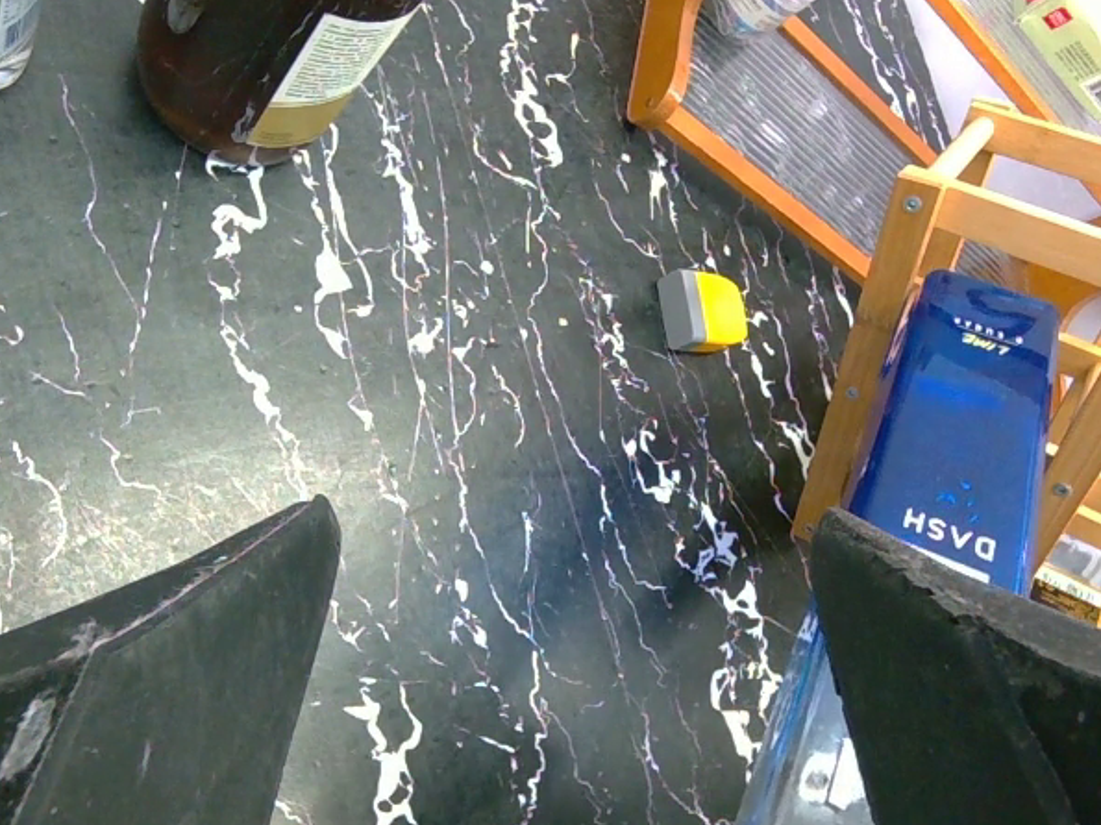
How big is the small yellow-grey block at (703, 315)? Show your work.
Actual size ≈ 4.5 cm
Edge pixels: (696, 273), (709, 351)
Size in the image = √((709 - 696)² + (351 - 273)²) = 79 px
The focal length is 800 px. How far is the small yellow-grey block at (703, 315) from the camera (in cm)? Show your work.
Depth = focal length × actual size / size in the image = 800 × 4.5 / 79 = 45.6 cm
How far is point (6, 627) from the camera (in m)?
0.241
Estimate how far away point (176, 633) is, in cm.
9.2
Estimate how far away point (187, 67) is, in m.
0.274
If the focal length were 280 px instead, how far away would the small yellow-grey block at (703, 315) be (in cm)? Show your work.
Depth = focal length × actual size / size in the image = 280 × 4.5 / 79 = 15.9 cm
